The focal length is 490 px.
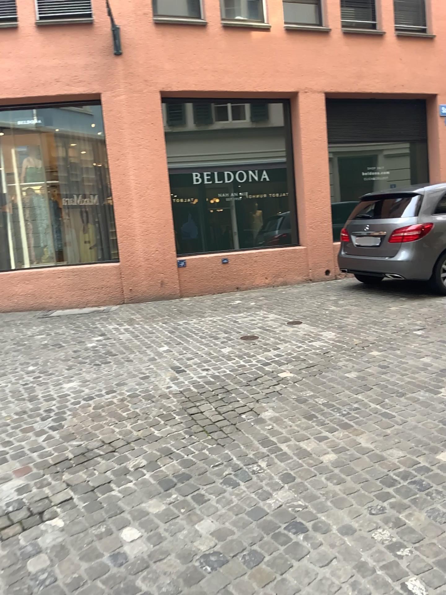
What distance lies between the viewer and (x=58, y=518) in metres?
2.40

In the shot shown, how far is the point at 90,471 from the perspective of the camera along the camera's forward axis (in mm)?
2799

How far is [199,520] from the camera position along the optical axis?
2.32m

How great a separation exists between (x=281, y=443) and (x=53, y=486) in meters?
1.32

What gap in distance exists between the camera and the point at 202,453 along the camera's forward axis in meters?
2.94

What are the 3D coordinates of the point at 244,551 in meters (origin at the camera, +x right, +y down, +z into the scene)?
(0.09, 1.11, 2.10)

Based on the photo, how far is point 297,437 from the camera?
3.07 meters

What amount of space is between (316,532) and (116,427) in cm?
160

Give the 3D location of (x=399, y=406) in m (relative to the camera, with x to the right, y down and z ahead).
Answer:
(1.20, 0.78, 3.33)

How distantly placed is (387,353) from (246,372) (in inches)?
50.3

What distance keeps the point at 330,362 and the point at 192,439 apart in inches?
66.2

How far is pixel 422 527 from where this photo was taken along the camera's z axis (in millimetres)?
2176

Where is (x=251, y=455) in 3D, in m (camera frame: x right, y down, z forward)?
(0.17, 0.96, 2.89)

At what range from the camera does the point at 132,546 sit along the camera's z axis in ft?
7.11

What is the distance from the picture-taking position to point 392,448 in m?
2.82

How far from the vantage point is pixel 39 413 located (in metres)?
3.59
